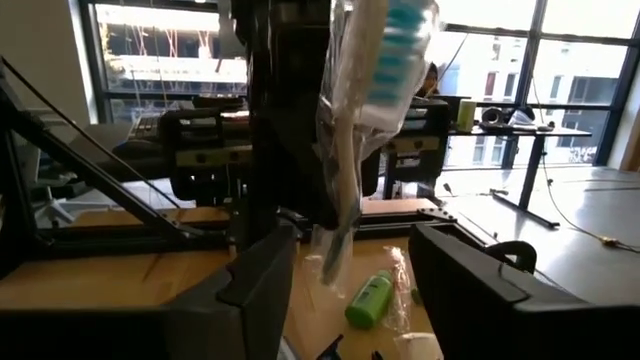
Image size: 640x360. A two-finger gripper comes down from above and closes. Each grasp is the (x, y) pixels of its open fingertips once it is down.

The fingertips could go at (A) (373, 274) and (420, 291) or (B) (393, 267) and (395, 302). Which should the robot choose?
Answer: A

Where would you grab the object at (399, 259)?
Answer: [[355, 290], [416, 317]]

